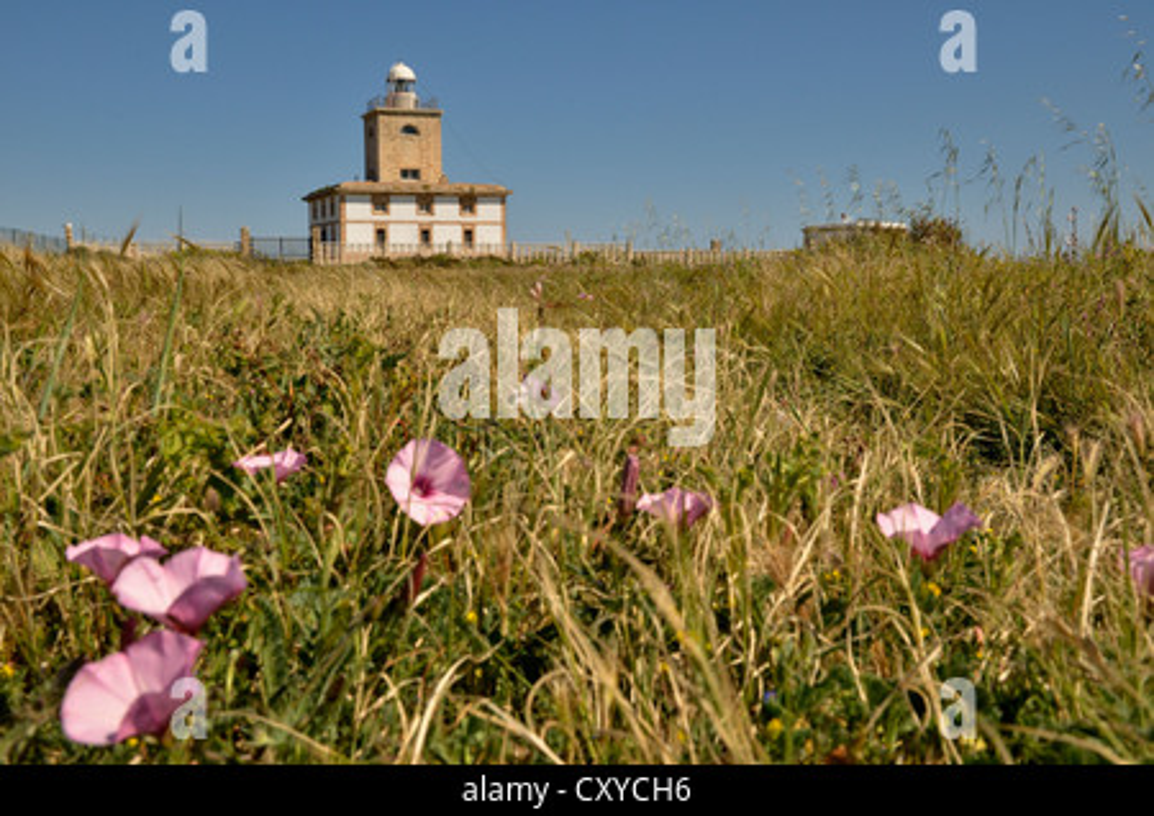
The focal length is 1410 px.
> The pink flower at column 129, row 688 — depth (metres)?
0.364 metres.
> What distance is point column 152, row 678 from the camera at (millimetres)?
364 millimetres.
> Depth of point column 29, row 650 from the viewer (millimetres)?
370 millimetres.
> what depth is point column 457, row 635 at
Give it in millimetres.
370 millimetres.
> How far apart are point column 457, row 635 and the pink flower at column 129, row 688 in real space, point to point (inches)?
3.4 inches.
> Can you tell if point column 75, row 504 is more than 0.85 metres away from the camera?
No.
